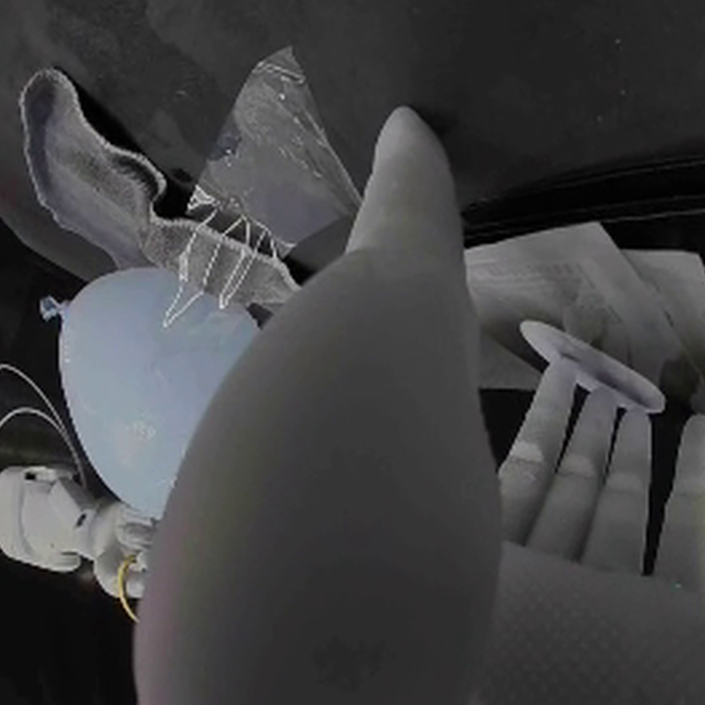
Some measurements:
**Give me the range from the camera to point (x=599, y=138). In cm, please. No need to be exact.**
8

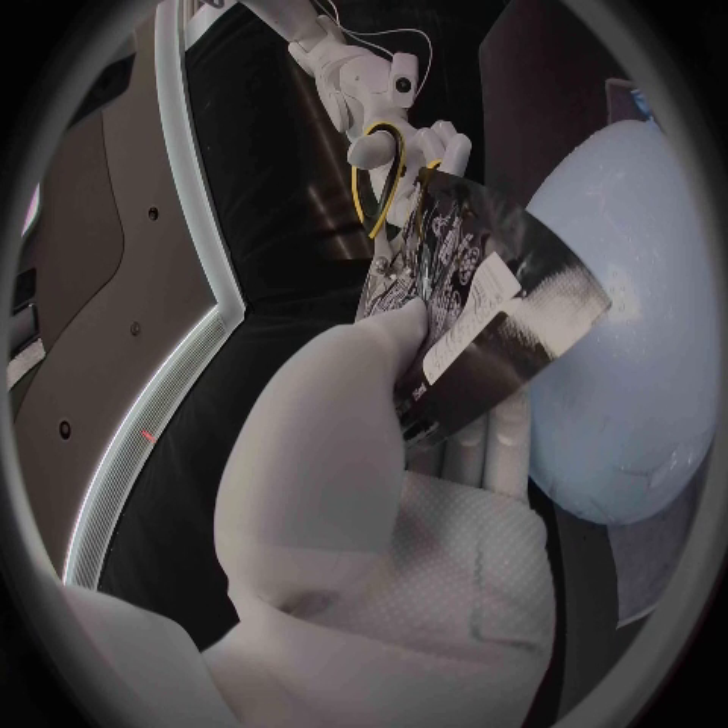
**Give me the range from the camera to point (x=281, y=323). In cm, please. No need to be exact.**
128

